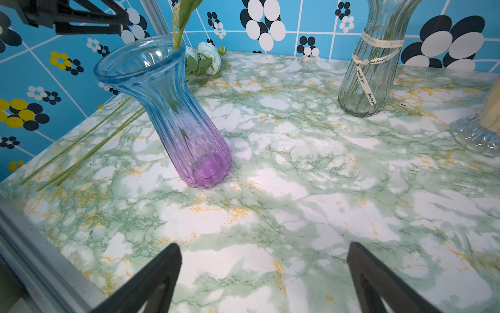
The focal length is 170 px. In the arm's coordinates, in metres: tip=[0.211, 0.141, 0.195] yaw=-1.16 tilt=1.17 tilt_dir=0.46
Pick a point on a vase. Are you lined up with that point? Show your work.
Vase: pixel (158, 83)
Spot straight below the gripper: (275, 288)
Offset right in the picture ≈ -0.110 m
Offset up in the picture ≈ 0.153 m
Picture right, in the arm's axes = (cos(yaw), sin(yaw)) = (cos(-1.16), sin(-1.16)) = (0.399, -0.917)
Picture up, in the arm's axes = (-sin(yaw), cos(yaw)) = (0.917, 0.399)
Move = offset right × picture right + offset up × picture up = -0.110 × (0.399, -0.917) + 0.153 × (0.917, 0.399) = (0.096, 0.162) m
Target = tip + move = (0.211, 0.141) + (0.096, 0.162) = (0.307, 0.303) m
Distance to move = √(0.096² + 0.162²) = 0.188 m
Lined up (within 0.02 m)? 0.188 ≥ 0.02, so no
